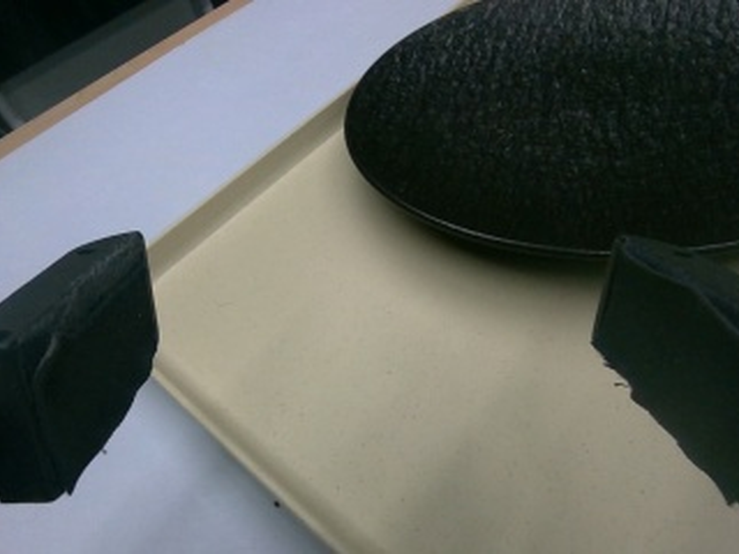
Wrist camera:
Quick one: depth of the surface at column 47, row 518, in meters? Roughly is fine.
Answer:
0.16 m
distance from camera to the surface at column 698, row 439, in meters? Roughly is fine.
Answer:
0.08 m
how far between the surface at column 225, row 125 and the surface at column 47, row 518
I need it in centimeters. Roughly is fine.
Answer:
23 cm
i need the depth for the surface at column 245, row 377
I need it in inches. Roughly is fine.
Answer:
7 in
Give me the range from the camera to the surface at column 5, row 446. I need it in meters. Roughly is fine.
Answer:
0.06 m
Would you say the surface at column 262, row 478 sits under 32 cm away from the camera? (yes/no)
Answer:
Yes
